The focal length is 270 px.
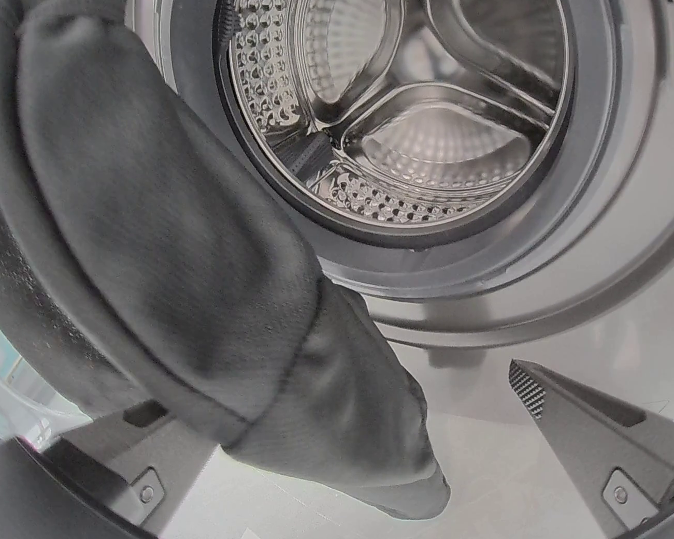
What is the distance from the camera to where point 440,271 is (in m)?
0.18

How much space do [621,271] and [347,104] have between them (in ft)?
1.48

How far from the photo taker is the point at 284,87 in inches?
15.96

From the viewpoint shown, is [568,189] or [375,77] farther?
[375,77]

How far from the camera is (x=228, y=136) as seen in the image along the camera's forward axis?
9.72 inches

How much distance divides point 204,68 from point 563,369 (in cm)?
41.6

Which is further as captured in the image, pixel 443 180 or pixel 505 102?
pixel 443 180

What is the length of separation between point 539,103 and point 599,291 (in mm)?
301

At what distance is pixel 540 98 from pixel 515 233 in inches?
11.78

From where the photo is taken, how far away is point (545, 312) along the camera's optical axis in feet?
0.51

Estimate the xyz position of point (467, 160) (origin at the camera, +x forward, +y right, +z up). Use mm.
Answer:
(372, 205, 171)

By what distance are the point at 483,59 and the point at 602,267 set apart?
0.31 meters

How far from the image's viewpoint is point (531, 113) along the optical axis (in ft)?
0.89

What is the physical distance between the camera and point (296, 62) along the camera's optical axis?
39.3 centimetres

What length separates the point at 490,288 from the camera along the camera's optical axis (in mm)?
164

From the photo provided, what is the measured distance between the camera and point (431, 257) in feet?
0.69

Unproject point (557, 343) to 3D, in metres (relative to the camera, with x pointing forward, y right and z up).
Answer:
(0.161, 0.162, -0.063)

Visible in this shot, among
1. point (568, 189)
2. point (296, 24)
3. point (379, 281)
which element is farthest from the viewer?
point (296, 24)

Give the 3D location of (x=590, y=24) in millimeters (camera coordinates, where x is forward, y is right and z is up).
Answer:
(44, 90, 86)

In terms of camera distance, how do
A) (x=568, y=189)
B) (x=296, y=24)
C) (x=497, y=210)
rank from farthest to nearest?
1. (x=296, y=24)
2. (x=497, y=210)
3. (x=568, y=189)

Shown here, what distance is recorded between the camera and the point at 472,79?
0.911ft

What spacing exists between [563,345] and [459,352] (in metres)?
0.09

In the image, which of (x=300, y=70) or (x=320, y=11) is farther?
(x=300, y=70)
